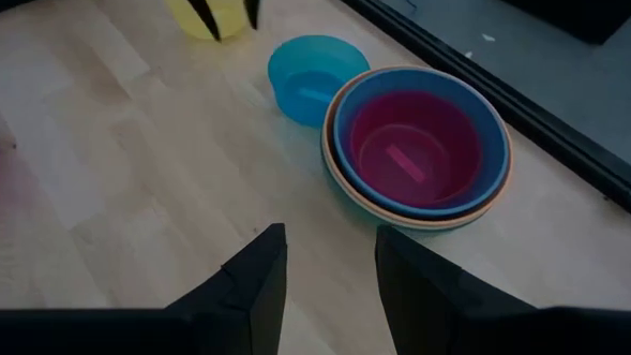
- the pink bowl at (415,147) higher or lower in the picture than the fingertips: higher
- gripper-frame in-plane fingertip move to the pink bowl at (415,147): 12.1cm right, 4.3cm down
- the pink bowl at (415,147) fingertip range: 29.7cm
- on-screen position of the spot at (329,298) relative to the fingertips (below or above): below
